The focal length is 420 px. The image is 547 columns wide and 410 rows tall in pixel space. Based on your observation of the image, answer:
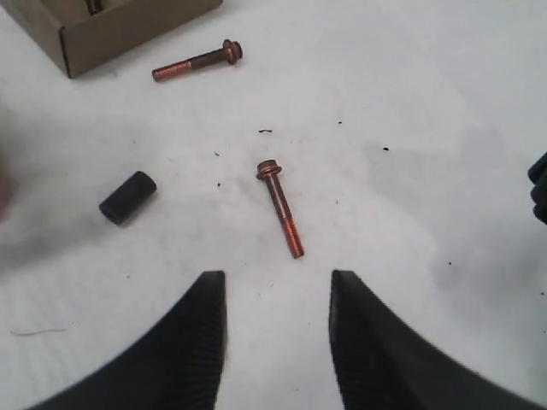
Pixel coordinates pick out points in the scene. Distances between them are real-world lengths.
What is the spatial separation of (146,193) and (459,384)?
0.230 m

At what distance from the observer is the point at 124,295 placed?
0.814 ft

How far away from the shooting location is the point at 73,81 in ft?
0.948

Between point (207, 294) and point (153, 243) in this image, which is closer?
point (207, 294)

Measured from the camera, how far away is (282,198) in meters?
0.299

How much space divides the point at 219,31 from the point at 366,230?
0.653 ft

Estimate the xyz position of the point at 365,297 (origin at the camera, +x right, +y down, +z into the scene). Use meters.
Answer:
(0.021, 0.026, 0.098)

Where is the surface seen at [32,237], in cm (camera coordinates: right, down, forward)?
(-13.9, 2.9, 24.5)

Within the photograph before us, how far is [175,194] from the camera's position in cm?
28.2

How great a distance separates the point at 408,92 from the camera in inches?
15.32

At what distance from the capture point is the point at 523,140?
41.3 centimetres

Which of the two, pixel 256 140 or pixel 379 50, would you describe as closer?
pixel 256 140

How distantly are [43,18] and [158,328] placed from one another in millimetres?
241

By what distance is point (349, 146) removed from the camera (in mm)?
343

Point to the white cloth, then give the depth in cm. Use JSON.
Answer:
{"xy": [444, 128], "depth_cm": 38.5}

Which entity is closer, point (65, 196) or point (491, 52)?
point (65, 196)

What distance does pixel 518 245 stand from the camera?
0.359 m

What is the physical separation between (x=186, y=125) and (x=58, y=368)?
168mm
